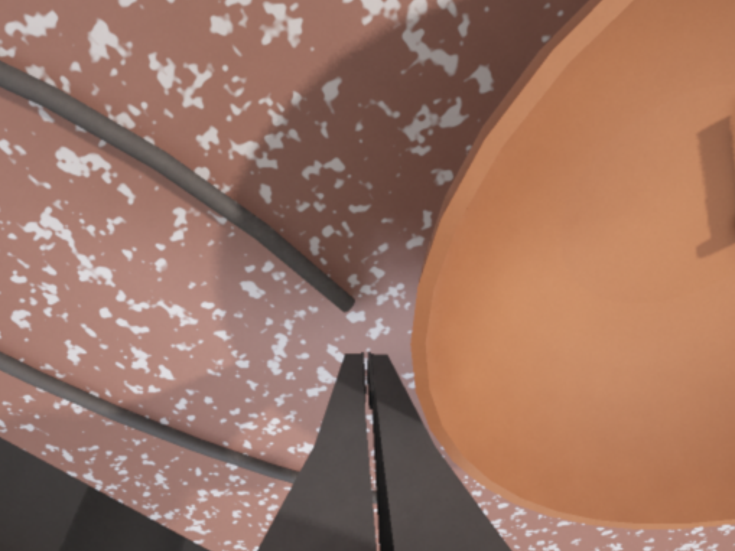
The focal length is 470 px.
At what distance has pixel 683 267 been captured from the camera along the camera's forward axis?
14.5cm

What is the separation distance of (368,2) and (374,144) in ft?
0.10

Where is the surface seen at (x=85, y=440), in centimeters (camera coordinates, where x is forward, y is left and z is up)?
(18.0, 11.4, -6.7)

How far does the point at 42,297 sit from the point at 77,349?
0.02 m

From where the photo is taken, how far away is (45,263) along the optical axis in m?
0.13

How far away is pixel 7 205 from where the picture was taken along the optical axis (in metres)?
0.12

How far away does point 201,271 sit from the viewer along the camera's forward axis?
0.14 metres

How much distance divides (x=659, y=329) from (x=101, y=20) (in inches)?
6.97

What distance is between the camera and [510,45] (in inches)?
4.42

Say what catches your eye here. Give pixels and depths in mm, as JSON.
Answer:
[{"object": "bowl", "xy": [625, 261], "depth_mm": 143}]

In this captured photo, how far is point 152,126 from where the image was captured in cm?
11.6

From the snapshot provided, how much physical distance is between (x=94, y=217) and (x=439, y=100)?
0.10 meters

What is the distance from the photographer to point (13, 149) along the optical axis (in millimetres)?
116

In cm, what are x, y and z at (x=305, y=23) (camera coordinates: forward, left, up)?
(10.6, 1.4, 5.6)

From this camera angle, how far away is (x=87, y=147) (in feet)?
0.38
